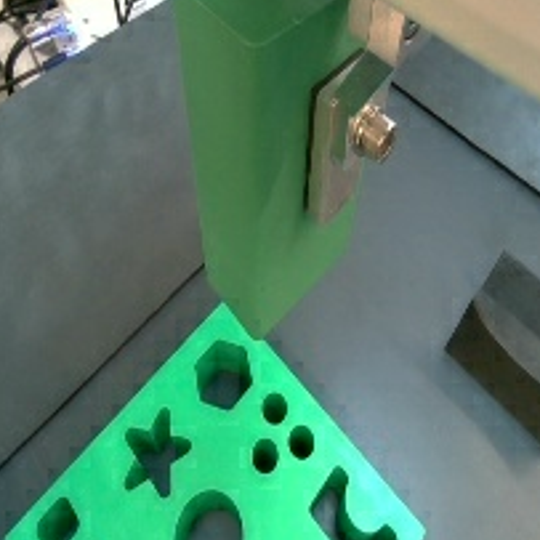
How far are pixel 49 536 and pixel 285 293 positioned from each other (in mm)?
287

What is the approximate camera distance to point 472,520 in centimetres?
37.1

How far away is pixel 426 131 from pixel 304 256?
0.497 m

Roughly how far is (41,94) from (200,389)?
460mm

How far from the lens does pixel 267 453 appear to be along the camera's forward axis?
366mm

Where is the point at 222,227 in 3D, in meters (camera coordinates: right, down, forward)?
(-0.017, -0.012, 0.152)

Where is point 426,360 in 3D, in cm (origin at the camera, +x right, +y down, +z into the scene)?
(16.6, 7.2, 43.8)

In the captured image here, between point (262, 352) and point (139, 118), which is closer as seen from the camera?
point (262, 352)

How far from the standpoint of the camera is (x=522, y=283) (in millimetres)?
443

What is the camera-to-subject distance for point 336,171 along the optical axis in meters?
0.138

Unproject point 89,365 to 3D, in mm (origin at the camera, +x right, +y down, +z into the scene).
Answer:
(-186, 74, 430)

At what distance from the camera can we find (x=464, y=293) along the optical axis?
474mm

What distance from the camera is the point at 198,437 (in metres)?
0.353

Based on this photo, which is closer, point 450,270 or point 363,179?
point 450,270

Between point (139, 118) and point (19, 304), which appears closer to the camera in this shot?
point (19, 304)

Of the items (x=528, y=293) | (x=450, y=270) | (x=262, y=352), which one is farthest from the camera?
(x=450, y=270)

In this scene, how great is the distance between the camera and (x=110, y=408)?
41.5 centimetres

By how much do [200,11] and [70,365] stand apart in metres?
0.391

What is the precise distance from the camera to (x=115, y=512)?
12.87 inches

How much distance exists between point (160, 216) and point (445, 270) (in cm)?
34.8

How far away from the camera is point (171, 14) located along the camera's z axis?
72.0 cm

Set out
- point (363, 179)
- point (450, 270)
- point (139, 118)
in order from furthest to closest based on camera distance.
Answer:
point (139, 118)
point (363, 179)
point (450, 270)

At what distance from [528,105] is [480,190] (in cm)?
16.1
